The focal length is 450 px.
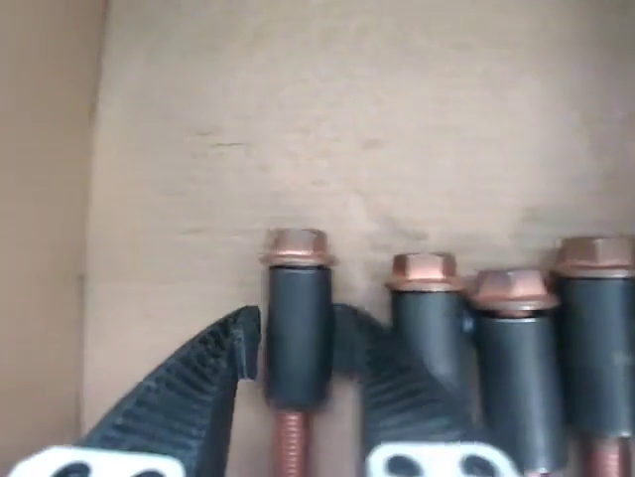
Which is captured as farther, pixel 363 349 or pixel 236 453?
pixel 236 453

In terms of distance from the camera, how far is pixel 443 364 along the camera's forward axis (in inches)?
4.13

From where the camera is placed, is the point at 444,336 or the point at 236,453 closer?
the point at 444,336

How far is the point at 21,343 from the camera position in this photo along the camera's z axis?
0.13 meters

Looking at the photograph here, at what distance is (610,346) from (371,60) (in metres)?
0.10

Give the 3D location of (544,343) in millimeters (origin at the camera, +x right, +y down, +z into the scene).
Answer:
(50, 24, 103)

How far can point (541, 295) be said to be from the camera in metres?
0.10

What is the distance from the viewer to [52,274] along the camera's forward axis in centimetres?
13.6

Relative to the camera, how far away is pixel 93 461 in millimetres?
72

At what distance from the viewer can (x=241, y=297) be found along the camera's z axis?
0.14 metres

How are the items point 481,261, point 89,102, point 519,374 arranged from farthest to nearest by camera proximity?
point 89,102
point 481,261
point 519,374

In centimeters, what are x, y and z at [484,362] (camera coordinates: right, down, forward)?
(3.8, 3.0, 10.7)

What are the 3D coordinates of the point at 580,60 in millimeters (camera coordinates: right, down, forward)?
(69, -48, 120)

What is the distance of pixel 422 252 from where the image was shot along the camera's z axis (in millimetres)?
126

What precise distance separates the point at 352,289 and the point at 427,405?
0.05 m

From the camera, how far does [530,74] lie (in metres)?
0.12

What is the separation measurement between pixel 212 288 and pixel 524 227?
91mm

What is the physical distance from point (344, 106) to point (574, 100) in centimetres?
6.2

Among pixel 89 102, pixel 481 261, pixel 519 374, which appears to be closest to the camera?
pixel 519 374

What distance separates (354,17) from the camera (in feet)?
0.44

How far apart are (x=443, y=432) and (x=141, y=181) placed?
0.12 m

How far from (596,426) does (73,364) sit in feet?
0.48

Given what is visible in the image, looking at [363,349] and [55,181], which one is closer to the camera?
[363,349]
